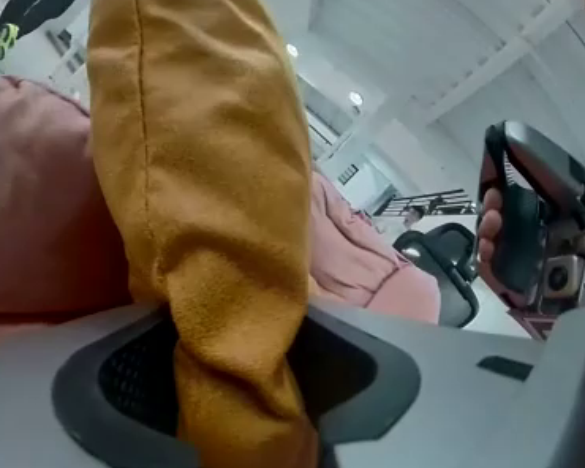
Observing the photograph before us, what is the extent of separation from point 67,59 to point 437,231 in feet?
10.10

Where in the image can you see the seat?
[19,230]

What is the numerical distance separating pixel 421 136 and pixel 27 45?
482.9 cm

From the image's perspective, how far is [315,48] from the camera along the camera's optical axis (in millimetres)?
2570

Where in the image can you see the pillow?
[195, 150]

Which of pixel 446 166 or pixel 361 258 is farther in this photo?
pixel 446 166

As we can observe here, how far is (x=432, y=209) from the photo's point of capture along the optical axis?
5872 millimetres

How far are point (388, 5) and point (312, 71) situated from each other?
1739 mm

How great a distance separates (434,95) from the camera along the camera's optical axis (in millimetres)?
2371

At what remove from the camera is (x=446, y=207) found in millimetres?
5477

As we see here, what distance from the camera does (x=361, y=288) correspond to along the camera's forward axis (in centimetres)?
60.2

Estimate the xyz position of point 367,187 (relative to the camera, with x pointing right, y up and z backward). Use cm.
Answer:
(237.0, 138.1, -747.5)

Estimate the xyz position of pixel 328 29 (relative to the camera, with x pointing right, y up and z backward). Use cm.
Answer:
(62.1, 260.0, -246.1)

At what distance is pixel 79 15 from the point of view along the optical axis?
186.8 cm

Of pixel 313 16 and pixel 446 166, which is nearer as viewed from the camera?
pixel 313 16

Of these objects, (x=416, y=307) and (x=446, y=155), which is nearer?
(x=416, y=307)

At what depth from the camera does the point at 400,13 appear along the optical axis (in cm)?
168.3

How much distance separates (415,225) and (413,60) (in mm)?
4068

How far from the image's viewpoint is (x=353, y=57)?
8.414 feet
